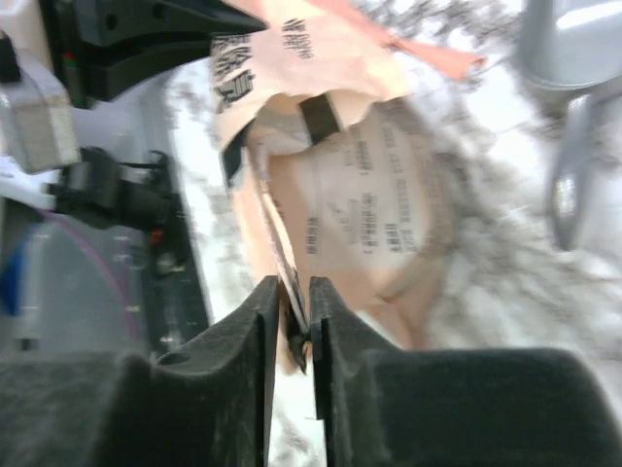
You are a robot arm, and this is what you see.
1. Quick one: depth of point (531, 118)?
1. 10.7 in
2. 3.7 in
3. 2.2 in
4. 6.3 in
1. 10.7 in
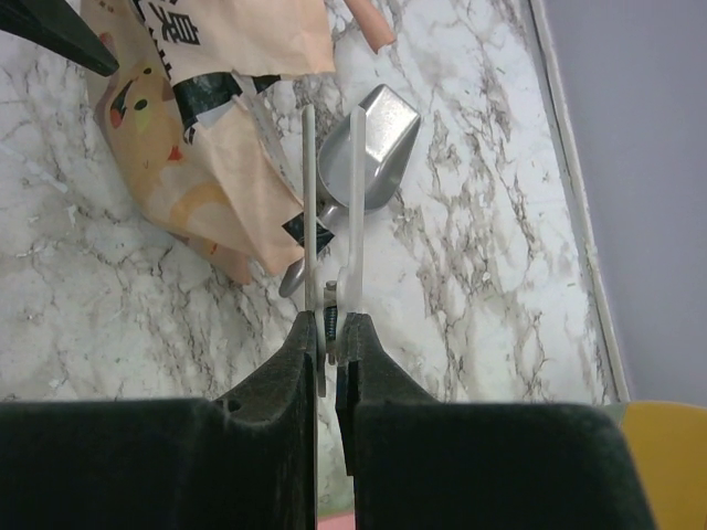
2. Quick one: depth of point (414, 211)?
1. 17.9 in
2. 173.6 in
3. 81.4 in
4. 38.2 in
1. 17.9 in
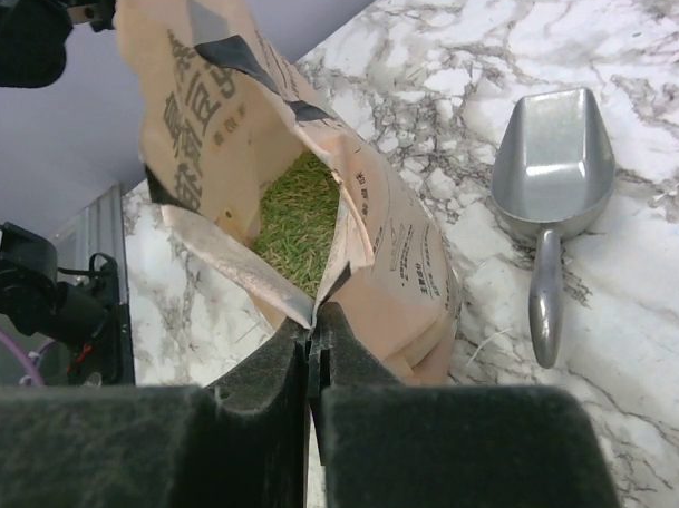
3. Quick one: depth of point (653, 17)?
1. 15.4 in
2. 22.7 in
1. 15.4 in
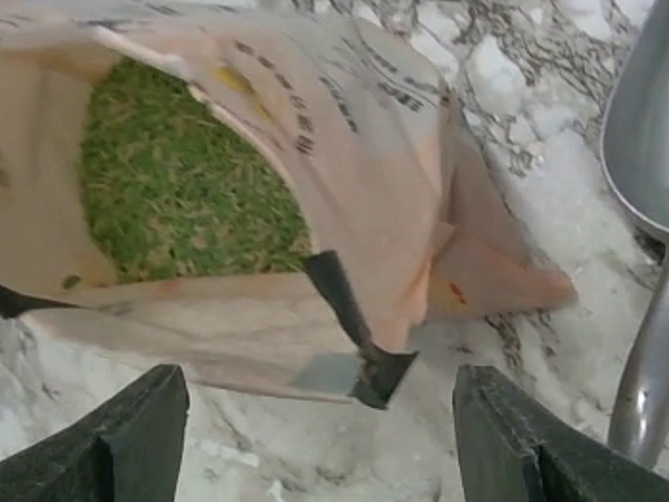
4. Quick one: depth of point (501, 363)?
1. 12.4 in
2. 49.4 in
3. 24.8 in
1. 12.4 in
